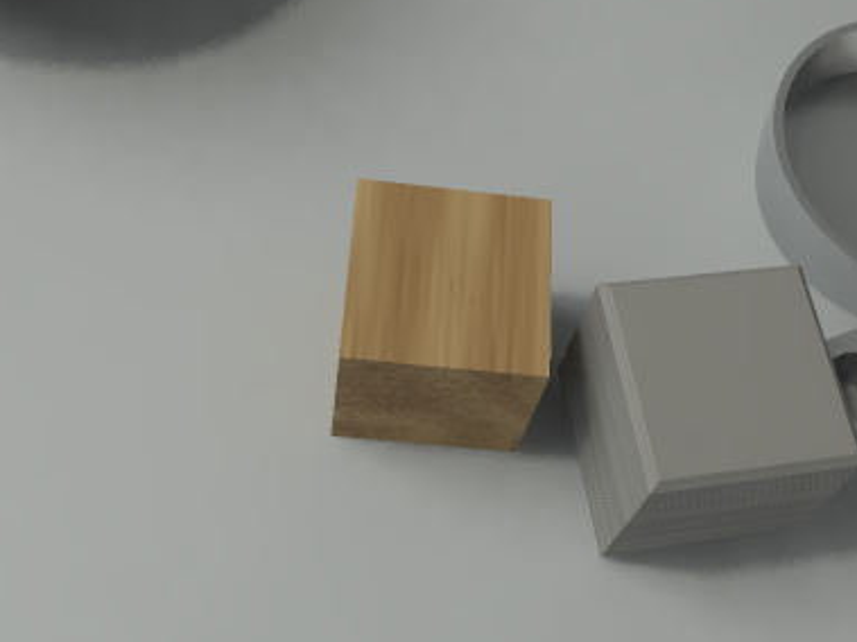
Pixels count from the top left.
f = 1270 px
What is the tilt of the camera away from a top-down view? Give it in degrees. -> 27 deg
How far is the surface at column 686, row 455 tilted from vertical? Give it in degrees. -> 90 deg
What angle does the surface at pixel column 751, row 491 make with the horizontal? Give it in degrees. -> 90 deg
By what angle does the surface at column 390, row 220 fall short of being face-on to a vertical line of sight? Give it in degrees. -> 0 deg
